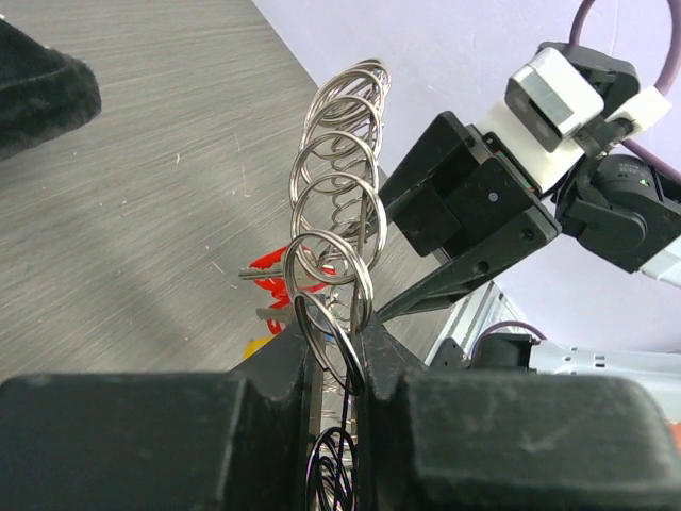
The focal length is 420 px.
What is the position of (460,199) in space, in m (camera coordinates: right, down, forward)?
(0.074, -0.036, 0.258)

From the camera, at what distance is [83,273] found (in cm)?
36.2

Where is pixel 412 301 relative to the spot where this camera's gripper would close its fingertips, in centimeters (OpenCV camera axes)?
(4.6, 1.0, 10.8)

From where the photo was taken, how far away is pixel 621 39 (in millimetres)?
508

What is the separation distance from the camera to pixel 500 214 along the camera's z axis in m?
0.243

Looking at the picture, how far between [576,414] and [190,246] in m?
0.441

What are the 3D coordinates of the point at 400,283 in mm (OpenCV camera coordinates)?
(89, 39, 621)

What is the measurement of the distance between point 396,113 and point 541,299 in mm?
423

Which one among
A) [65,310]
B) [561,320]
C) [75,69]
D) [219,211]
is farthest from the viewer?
[561,320]

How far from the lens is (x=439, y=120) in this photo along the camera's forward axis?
0.243m

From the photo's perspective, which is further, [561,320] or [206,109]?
[561,320]

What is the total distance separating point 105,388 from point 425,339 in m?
0.595

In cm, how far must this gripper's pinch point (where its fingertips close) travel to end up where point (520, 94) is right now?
14.7

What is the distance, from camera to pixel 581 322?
0.735m

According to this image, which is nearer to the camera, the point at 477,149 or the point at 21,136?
the point at 477,149

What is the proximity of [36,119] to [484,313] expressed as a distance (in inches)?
26.35

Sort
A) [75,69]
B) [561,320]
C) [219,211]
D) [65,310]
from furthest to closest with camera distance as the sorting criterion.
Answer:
1. [561,320]
2. [219,211]
3. [65,310]
4. [75,69]

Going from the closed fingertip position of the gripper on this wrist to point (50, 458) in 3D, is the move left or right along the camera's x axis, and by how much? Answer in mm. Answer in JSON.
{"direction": "left", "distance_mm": 19}

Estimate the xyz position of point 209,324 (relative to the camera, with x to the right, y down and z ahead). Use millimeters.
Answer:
(-130, 66, 413)

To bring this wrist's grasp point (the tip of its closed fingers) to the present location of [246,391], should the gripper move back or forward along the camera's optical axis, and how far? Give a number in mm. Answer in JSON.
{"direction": "back", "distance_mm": 116}

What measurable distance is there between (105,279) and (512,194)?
1.117 feet

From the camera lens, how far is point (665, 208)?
0.859 feet

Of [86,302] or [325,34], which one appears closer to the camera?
[86,302]

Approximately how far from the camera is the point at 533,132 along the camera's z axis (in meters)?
0.226

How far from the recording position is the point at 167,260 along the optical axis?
414 millimetres

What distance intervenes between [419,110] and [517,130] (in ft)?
1.582

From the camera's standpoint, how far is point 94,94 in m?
0.329
